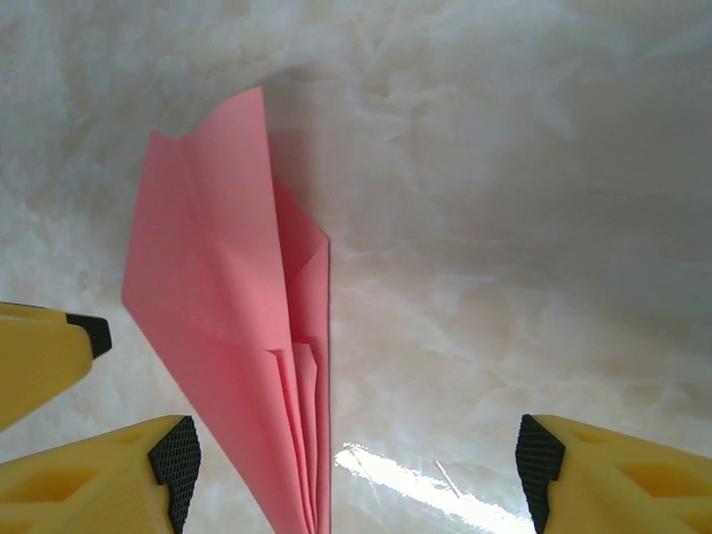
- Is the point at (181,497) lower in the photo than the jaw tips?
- Yes.
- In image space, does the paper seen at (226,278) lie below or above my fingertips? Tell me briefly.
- The paper seen at (226,278) appears above the fingertips in the image.
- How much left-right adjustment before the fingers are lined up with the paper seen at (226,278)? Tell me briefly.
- Looks like 5.6 cm left.
